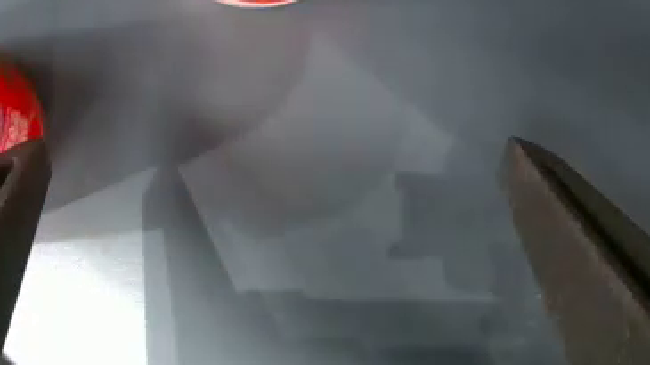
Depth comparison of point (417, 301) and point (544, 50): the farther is point (544, 50).
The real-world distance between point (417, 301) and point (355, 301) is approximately 1.7 centimeters.
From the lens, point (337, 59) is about 18.2 centimeters away.
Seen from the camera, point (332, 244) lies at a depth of 16.7 centimeters.
